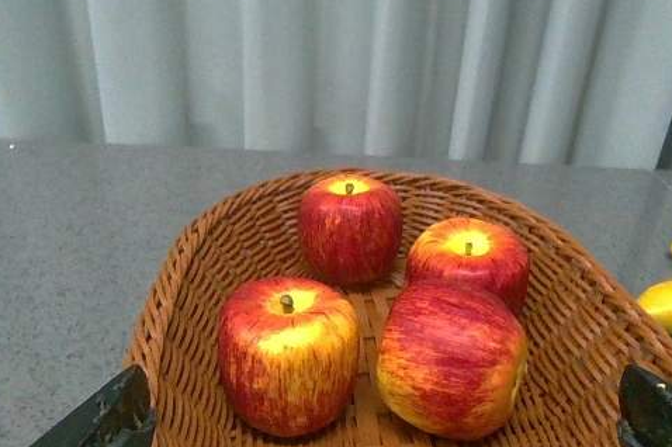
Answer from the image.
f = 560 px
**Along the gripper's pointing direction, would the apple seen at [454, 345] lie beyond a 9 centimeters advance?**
yes

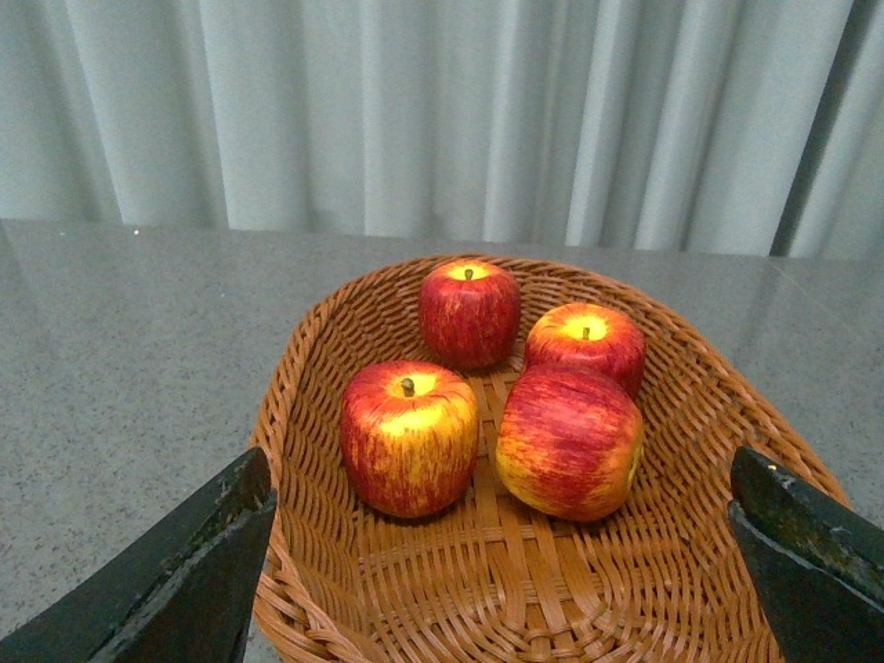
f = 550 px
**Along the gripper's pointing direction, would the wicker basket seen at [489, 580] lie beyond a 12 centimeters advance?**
no

